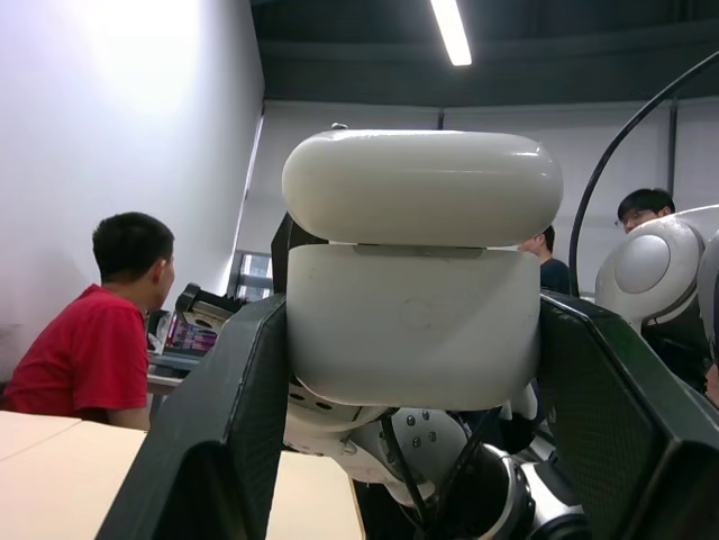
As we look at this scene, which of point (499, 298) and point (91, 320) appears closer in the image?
point (499, 298)

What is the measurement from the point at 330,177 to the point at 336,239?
0.045 ft

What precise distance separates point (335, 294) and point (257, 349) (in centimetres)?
1.9

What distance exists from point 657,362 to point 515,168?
0.039 metres

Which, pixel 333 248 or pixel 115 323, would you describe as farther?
pixel 115 323

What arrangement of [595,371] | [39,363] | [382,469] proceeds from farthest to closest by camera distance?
[39,363] > [382,469] > [595,371]

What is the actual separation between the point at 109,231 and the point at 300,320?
118.9 centimetres

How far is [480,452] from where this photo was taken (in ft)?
0.856

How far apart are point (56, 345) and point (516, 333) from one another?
3.523ft

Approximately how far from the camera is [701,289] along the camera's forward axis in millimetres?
231

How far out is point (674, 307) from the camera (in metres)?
0.241

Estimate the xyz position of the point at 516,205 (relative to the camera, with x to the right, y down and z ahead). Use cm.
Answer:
(2.9, -1.2, 7.8)

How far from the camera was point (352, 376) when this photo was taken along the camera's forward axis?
0.086 m

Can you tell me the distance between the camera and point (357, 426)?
0.211 m

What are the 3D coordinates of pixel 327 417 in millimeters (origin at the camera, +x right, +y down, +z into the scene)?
(-12, 65, 198)

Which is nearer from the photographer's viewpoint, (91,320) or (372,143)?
(372,143)

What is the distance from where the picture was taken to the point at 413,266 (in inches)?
3.41

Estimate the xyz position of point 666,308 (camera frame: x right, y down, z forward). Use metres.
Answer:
(0.177, 0.020, 0.243)

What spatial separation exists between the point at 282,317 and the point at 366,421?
5.33 inches

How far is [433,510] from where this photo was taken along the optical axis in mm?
244

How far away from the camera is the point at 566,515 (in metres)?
0.262

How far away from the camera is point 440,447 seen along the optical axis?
0.804ft

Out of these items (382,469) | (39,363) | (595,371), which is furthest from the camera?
(39,363)
